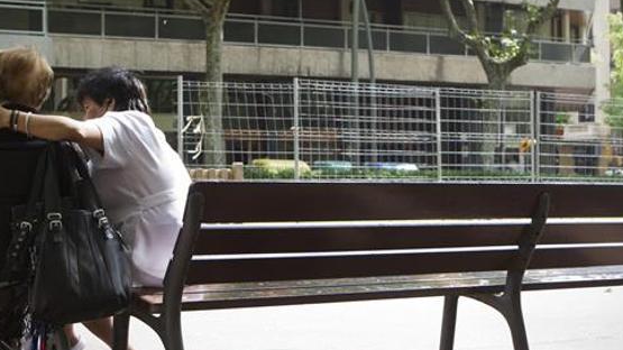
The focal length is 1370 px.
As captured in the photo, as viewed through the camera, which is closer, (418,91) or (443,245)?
(443,245)

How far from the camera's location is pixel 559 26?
5451 centimetres

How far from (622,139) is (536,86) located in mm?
27992

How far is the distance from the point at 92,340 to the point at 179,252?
2.94 meters

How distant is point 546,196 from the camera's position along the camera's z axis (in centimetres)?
600

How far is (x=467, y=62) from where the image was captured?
4730 cm

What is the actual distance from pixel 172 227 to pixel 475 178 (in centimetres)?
1577

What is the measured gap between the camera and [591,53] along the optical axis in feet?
172

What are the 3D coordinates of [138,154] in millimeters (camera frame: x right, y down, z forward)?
(-695, -83, 5496)

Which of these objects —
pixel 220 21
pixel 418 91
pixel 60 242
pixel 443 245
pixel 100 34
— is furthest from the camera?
pixel 100 34

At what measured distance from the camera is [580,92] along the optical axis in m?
53.0

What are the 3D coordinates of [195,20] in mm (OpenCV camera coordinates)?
(-3578, -4776, 42360)

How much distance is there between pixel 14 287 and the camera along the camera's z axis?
5305 millimetres

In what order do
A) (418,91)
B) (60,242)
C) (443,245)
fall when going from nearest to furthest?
(60,242)
(443,245)
(418,91)

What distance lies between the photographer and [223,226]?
524 centimetres

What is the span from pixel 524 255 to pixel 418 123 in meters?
14.4

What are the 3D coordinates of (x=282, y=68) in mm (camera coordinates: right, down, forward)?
(-922, -3353, 43222)

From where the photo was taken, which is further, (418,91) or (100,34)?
(100,34)

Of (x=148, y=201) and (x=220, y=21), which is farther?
(x=220, y=21)

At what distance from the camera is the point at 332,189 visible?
537 cm

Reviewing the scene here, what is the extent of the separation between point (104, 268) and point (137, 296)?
1.15ft

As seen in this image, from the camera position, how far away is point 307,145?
19.1m

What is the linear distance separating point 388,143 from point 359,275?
14.4 metres
